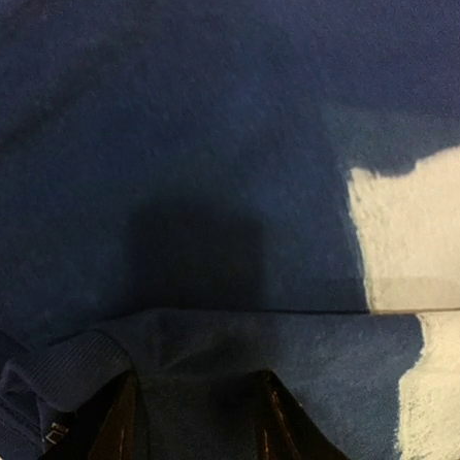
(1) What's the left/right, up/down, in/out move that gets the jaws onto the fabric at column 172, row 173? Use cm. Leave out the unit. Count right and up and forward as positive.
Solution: -0.6, +5.4, +3.1
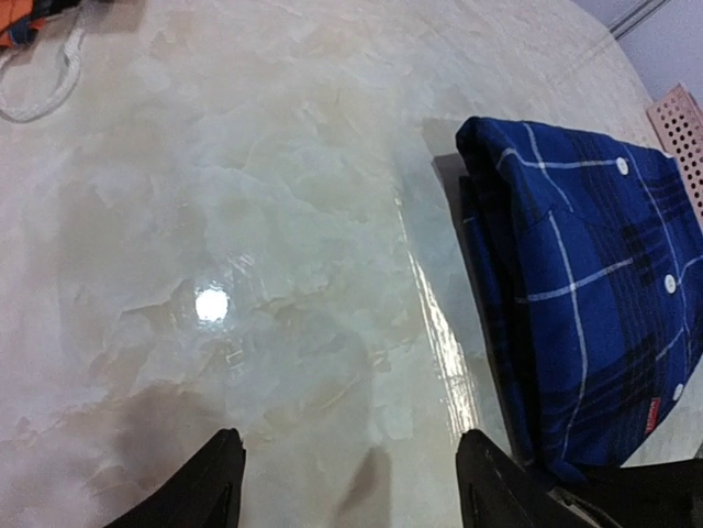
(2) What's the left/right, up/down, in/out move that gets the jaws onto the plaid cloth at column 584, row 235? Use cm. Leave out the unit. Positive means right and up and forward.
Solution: +11.7, +2.9, +8.9
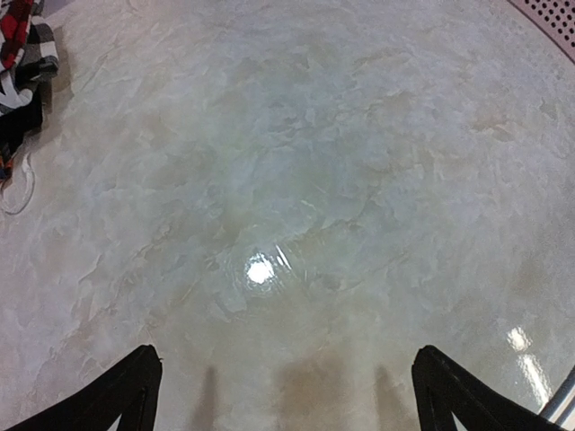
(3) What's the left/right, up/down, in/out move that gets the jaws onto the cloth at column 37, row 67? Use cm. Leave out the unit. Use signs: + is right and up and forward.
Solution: -22.6, +12.4, +16.6
